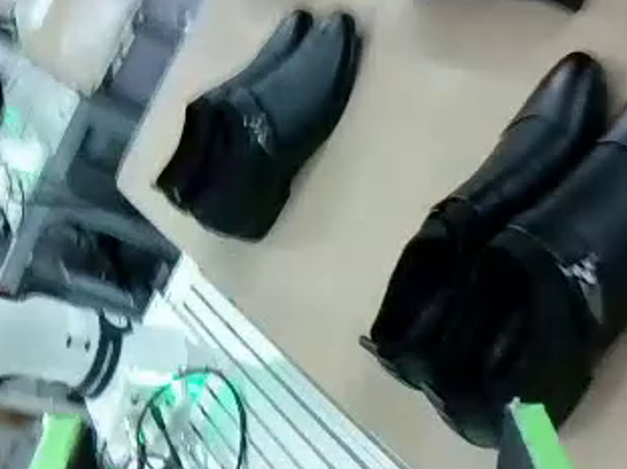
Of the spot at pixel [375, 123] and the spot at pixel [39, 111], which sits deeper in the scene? The spot at pixel [39, 111] is the more distant one.
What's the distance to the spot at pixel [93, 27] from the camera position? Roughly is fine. It's about 196 centimeters away.
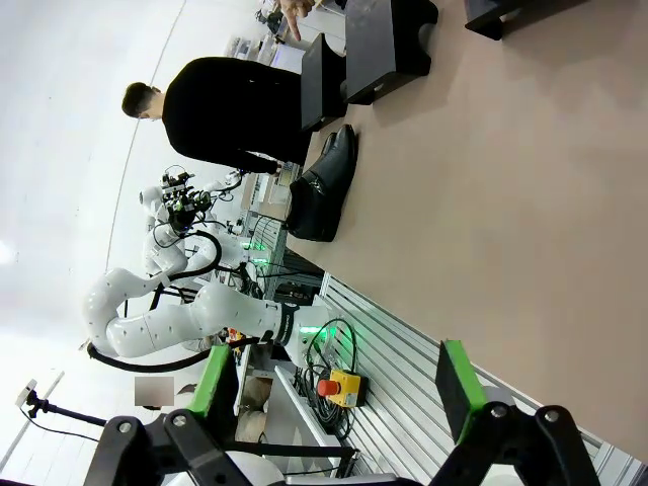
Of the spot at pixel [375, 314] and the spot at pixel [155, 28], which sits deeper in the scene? The spot at pixel [155, 28] is the more distant one.
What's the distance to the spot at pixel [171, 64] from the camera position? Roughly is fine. It's about 456 centimeters away.
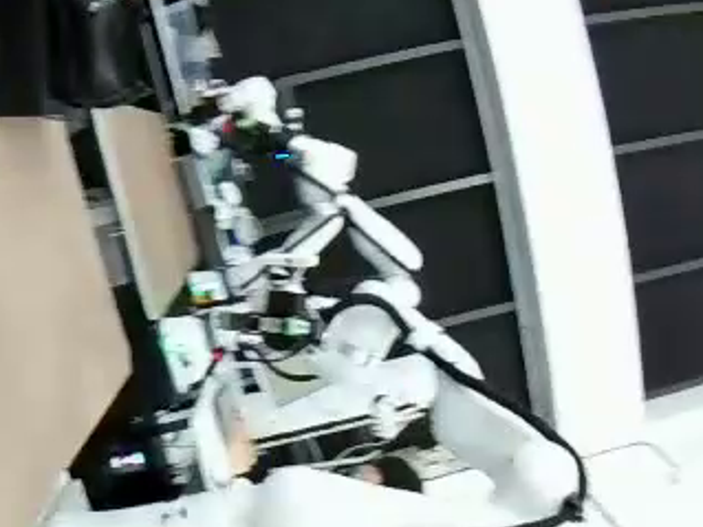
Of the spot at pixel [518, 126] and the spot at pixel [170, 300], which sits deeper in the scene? The spot at pixel [518, 126] is the more distant one.
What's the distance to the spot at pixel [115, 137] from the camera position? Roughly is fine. It's about 197 centimeters away.
